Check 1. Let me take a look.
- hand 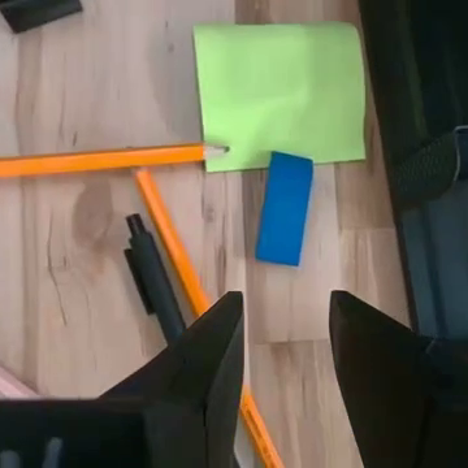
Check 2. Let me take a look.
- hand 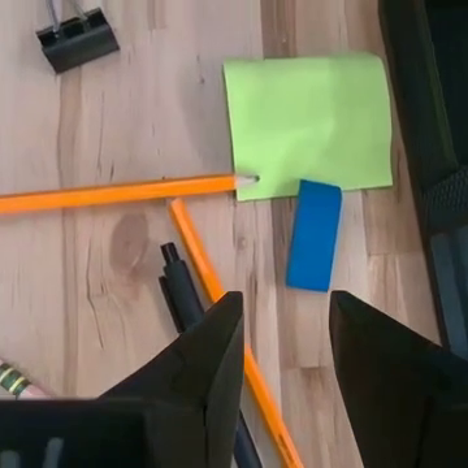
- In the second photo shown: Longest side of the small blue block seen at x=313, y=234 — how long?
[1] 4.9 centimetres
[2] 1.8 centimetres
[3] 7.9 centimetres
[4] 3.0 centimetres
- 1
